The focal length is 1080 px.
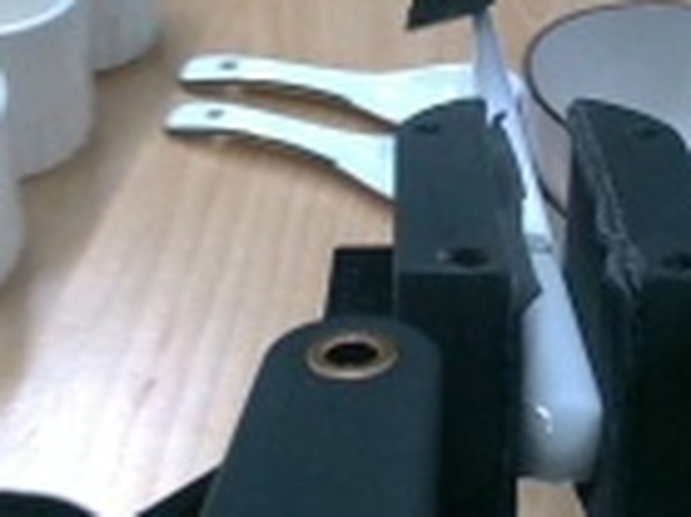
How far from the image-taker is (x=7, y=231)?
342 millimetres

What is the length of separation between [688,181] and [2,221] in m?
0.28

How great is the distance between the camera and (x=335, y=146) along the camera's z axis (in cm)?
40.2

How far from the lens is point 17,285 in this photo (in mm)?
358

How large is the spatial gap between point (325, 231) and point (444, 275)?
308mm

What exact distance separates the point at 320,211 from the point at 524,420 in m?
0.31

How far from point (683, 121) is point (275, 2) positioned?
19.6cm

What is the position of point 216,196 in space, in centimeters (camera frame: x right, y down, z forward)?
(-4.6, -2.3, 39.5)

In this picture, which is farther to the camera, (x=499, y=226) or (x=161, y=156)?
(x=161, y=156)

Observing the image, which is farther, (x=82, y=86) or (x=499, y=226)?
(x=82, y=86)

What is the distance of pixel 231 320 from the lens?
1.172ft

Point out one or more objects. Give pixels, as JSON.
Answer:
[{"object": "long white chopstick", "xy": [489, 62]}]

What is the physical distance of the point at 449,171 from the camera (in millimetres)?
97

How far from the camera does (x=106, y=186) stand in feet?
1.29

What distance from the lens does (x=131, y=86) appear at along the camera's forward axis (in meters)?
0.43

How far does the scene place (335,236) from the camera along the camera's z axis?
38.7 centimetres

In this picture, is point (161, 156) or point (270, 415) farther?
point (161, 156)

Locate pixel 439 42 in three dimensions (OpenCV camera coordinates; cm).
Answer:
(4.3, -9.7, 47.4)
